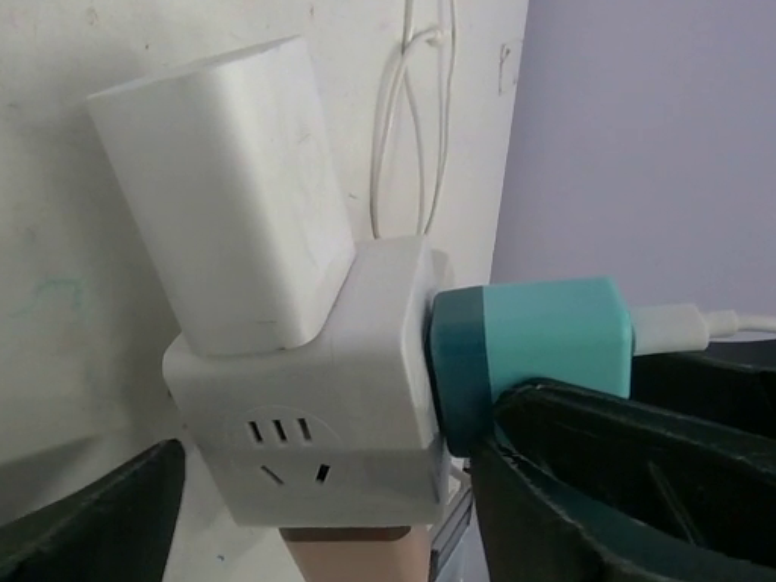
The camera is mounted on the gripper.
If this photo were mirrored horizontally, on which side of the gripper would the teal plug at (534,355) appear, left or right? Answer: left
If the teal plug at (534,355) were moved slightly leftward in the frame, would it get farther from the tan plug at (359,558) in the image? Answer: no
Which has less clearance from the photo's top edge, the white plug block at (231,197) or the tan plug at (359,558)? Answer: the white plug block
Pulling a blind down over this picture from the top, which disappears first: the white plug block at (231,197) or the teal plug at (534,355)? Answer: the white plug block
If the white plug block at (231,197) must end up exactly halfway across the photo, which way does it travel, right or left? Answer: right
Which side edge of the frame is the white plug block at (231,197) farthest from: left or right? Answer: right
